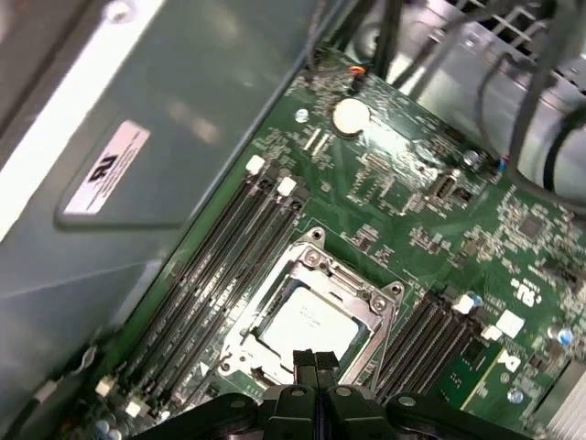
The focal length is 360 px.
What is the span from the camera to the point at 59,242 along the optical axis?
0.336 ft

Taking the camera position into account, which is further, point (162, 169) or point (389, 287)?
point (389, 287)

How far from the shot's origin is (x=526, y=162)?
0.726ft

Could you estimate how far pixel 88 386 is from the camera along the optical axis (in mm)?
214

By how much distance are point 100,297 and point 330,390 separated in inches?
4.47

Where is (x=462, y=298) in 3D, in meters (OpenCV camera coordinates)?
(0.090, 0.039, 0.191)

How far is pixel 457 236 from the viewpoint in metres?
0.210

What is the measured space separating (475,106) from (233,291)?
18.6 centimetres

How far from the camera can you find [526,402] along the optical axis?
209 mm

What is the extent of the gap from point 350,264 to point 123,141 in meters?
0.144

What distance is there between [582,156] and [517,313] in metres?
0.106

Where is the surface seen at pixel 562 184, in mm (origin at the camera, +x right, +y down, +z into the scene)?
(167, -25, 221)

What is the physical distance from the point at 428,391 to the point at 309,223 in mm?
118

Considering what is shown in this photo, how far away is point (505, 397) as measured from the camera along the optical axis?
0.688ft

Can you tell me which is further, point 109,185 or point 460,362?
point 460,362

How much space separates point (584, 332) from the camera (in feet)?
0.684

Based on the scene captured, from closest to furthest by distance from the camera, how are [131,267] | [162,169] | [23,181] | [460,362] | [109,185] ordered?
[23,181]
[109,185]
[162,169]
[131,267]
[460,362]

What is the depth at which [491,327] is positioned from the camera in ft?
0.622

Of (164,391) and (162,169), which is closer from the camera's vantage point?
(162,169)

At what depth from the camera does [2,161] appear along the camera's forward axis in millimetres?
63

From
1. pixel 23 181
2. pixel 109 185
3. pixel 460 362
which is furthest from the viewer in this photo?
pixel 460 362

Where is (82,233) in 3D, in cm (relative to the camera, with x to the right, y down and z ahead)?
(-6.5, 0.3, 11.1)

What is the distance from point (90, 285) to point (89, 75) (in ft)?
0.349
